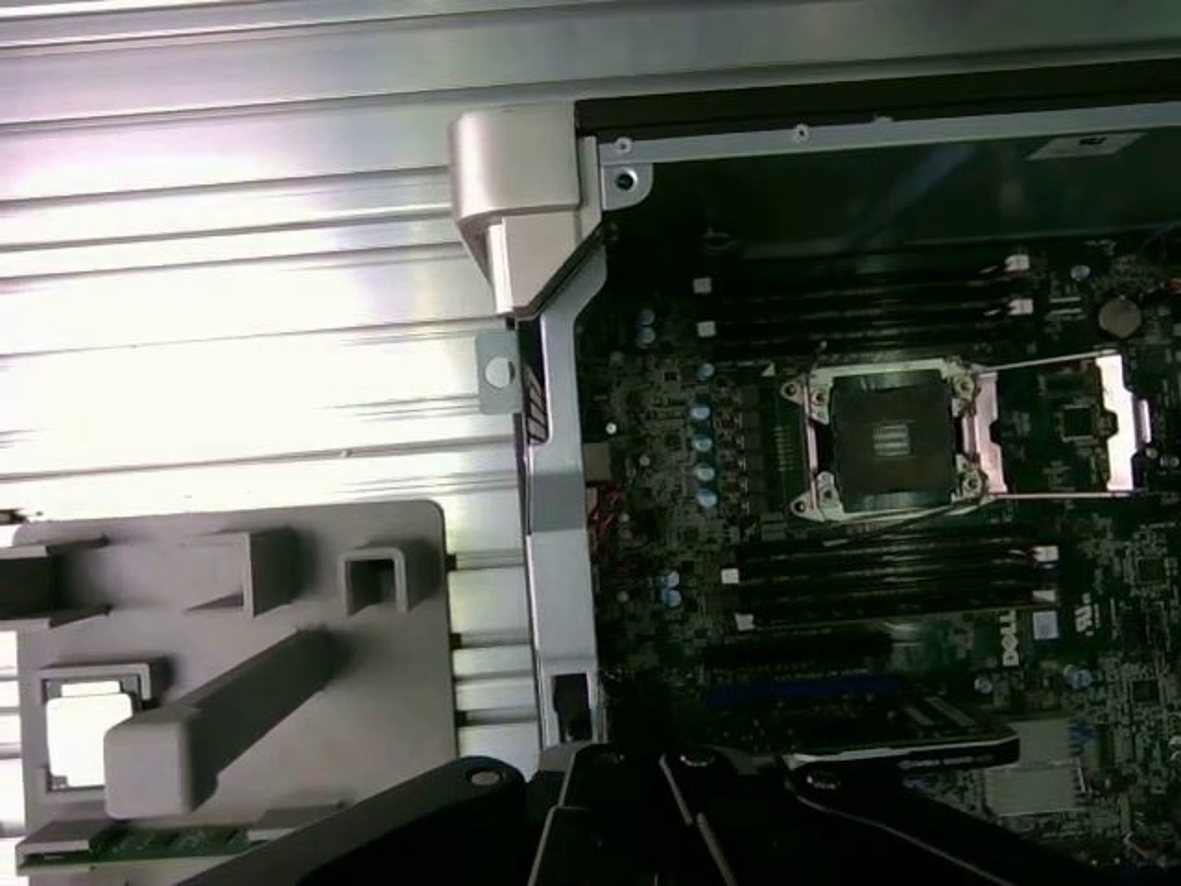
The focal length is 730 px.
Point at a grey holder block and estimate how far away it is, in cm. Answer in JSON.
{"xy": [264, 589], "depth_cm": 33.8}
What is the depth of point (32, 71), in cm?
37.5
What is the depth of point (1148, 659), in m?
0.348
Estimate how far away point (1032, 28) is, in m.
0.364
